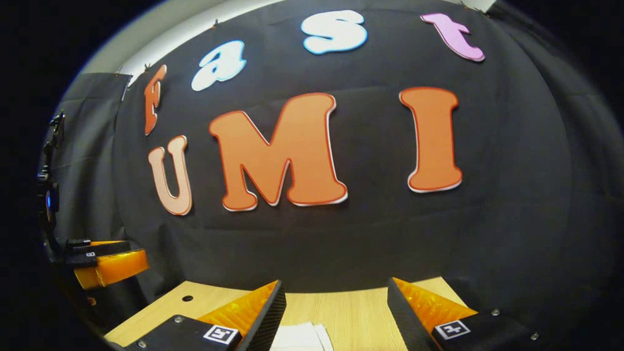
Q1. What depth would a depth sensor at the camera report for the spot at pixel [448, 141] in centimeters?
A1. 40.4 centimetres

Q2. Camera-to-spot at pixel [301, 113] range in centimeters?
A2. 47.3 centimetres

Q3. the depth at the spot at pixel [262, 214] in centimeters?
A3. 54.7 centimetres

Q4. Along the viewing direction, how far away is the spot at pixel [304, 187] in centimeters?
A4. 49.4 centimetres

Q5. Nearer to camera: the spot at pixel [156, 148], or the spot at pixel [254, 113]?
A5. the spot at pixel [254, 113]

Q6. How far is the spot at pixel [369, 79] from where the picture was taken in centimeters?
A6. 44.6 centimetres

